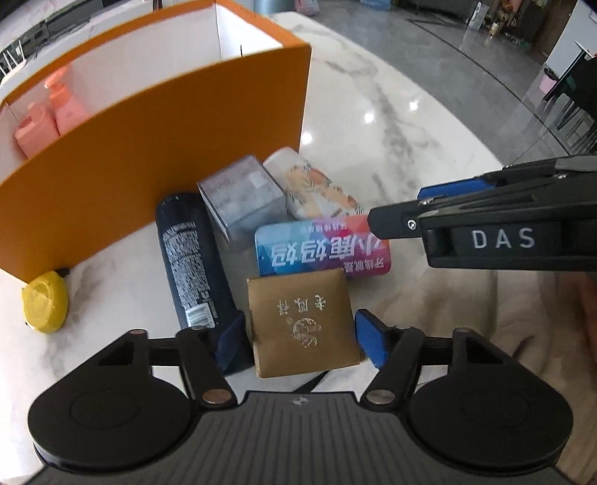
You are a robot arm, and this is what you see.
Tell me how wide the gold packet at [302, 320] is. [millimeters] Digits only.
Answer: 51
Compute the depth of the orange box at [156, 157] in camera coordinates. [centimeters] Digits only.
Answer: 14.7
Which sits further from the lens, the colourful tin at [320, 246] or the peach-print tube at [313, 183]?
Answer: peach-print tube
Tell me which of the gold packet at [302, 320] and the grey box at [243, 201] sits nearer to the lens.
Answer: gold packet
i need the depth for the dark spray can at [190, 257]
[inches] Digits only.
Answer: 6.2
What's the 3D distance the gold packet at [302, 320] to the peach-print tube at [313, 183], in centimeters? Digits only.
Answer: 10.2
